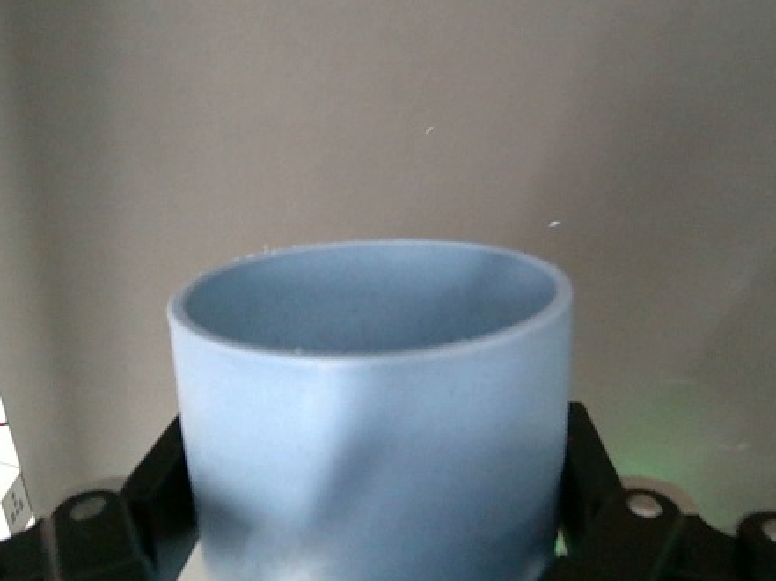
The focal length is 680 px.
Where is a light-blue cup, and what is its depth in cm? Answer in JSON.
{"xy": [373, 386], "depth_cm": 9.5}
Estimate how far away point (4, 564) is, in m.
0.104
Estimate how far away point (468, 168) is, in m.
0.628
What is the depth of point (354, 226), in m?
0.691
